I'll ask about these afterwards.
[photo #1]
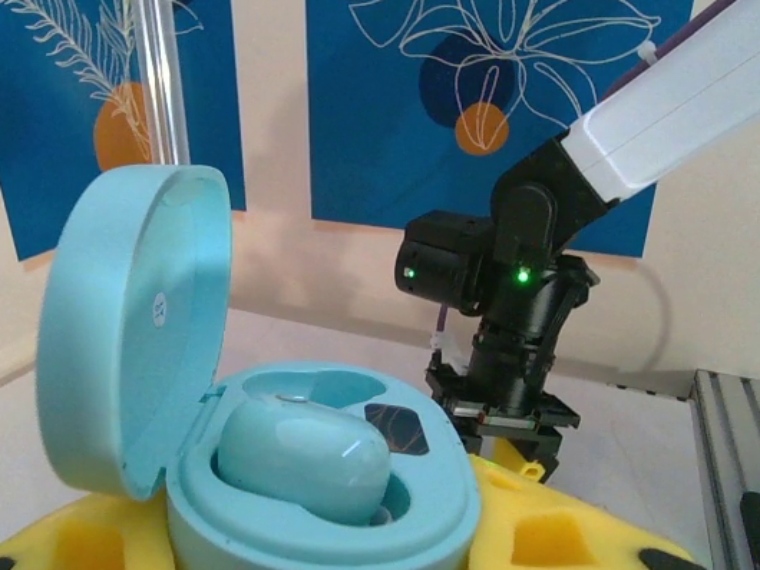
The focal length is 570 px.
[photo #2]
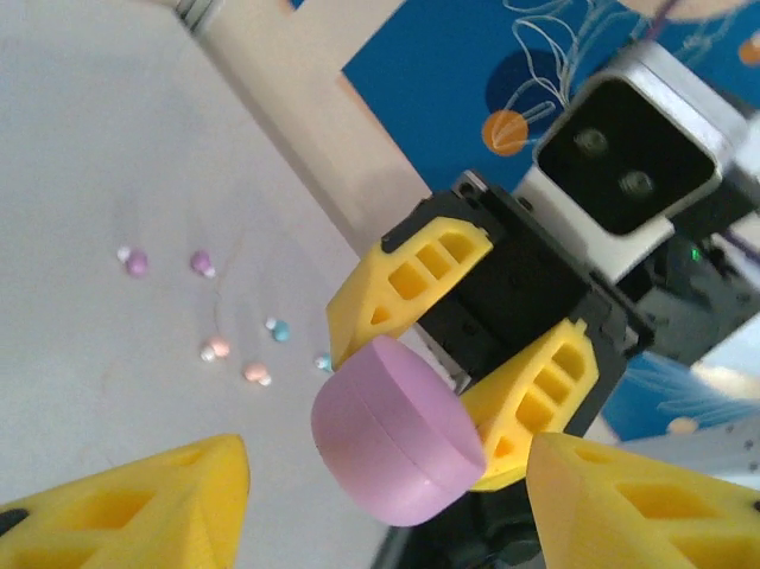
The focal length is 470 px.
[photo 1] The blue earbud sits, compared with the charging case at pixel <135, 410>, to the right in the photo.
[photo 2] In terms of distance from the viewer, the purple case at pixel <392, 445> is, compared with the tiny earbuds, closer.
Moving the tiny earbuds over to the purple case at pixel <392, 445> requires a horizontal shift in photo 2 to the right.
